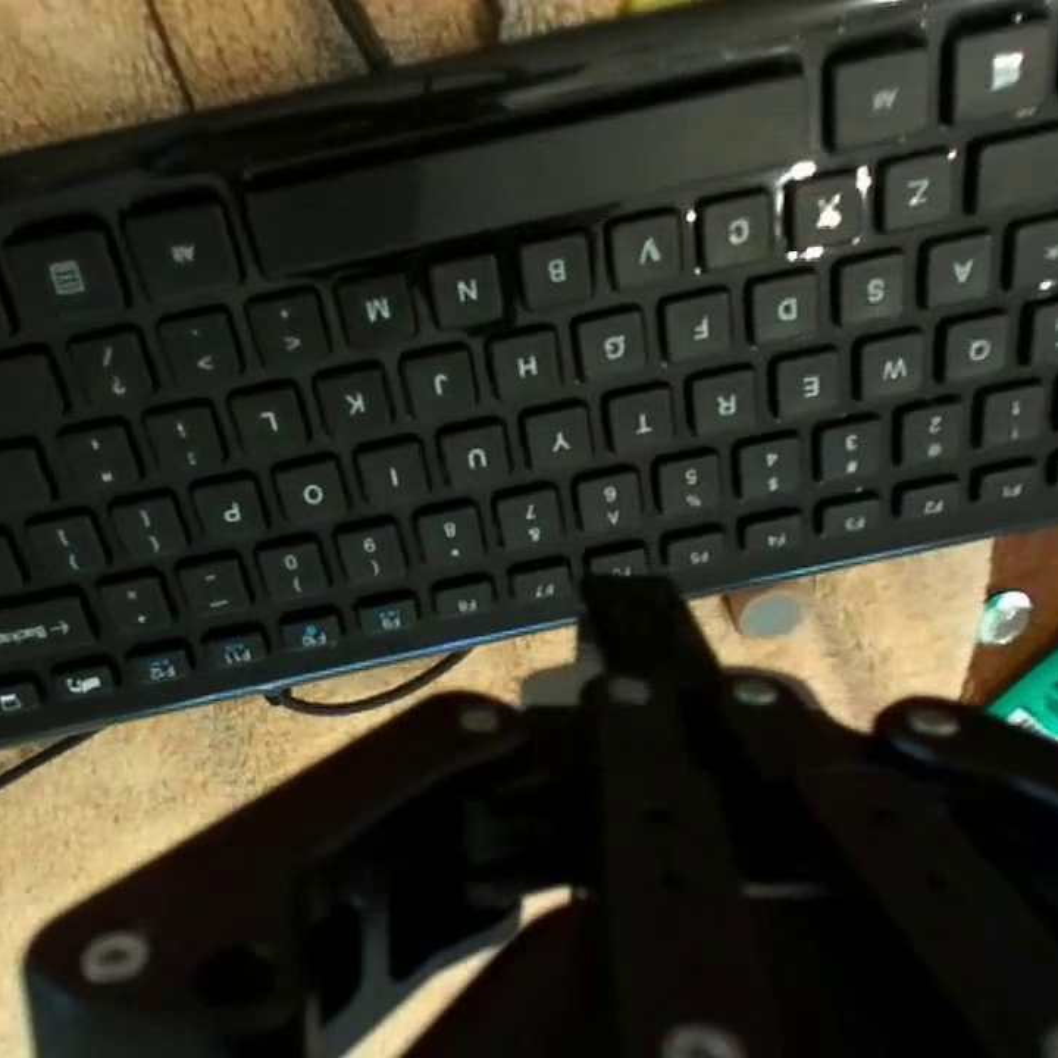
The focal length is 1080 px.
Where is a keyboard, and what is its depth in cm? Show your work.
Pixel: (77, 435)
Edges: (275, 99), (395, 658)
Size in the image = √((395 − 275)² + (658 − 99)²) = 572 px
Actual size ≈ 13.2 cm
Depth = focal length × actual size / size in the image = 1080 × 13.2 / 572 = 24.9 cm
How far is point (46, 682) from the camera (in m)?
0.267
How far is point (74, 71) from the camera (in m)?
0.223
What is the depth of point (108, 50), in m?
0.221
